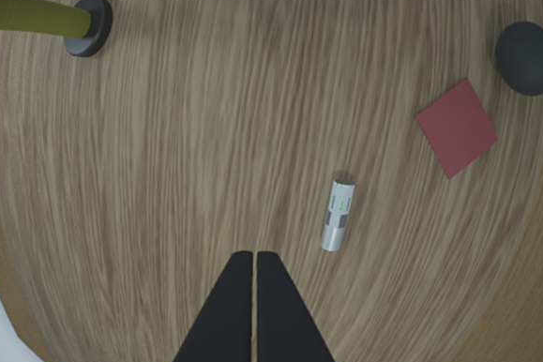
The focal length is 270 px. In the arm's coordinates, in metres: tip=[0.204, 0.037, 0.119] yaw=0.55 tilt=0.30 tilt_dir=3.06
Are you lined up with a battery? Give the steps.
Battery: at (337, 214)
Spot straight below the gripper: (303, 156)
Gap right in the picture ~ 0.036 m
Gap up in the picture ~ -0.050 m
Picture right, in the arm's axes = (cos(yaw), sin(yaw)) = (cos(0.55), sin(0.55)) = (0.853, 0.523)
Picture up, in the arm's axes = (-sin(yaw), cos(yaw)) = (-0.523, 0.853)
Move = gap right * picture right + gap up * picture up = 0.036 * (0.853, 0.523) + (-0.050) * (-0.523, 0.853) = (0.057, -0.024) m
Goal = tip + move = (0.204, 0.037) + (0.057, -0.024) = (0.261, 0.013) m
Length of the move = sqrt(0.057**2 + (-0.024)**2) = 0.062 m
Lined up (within 0.02 m)? 0.062 >= 0.02, so no
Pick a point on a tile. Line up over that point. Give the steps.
Tile: at (457, 128)
Spot straight below the gripper: (303, 156)
Gap right in the picture ~ 0.158 m
Gap up in the picture ~ 0.038 m
Picture right, in the arm's axes = (cos(yaw), sin(yaw)) = (cos(0.55), sin(0.55)) = (0.853, 0.523)
Picture up, in the arm's axes = (-sin(yaw), cos(yaw)) = (-0.523, 0.853)
Move = gap right * picture right + gap up * picture up = 0.158 * (0.853, 0.523) + 0.038 * (-0.523, 0.853) = (0.115, 0.115) m
Goal = tip + move = (0.204, 0.037) + (0.115, 0.115) = (0.319, 0.152) m
Length of the move = sqrt(0.115**2 + 0.115**2) = 0.163 m
Lined up to begin with (within 0.02 m)? 0.163 >= 0.02, so no
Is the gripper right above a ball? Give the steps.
Ball: at (527, 58)
Spot straight below the gripper: (303, 156)
Gap right in the picture ~ 0.206 m
Gap up in the picture ~ 0.107 m
Picture right, in the arm's axes = (cos(yaw), sin(yaw)) = (cos(0.55), sin(0.55)) = (0.853, 0.523)
Picture up, in the arm's axes = (-sin(yaw), cos(yaw)) = (-0.523, 0.853)
Move = gap right * picture right + gap up * picture up = 0.206 * (0.853, 0.523) + 0.107 * (-0.523, 0.853) = (0.120, 0.199) m
Goal = tip + move = (0.204, 0.037) + (0.120, 0.199) = (0.324, 0.236) m
Length of the move = sqrt(0.120**2 + 0.199**2) = 0.232 m
Lined up (within 0.02 m)? 0.232 >= 0.02, so no
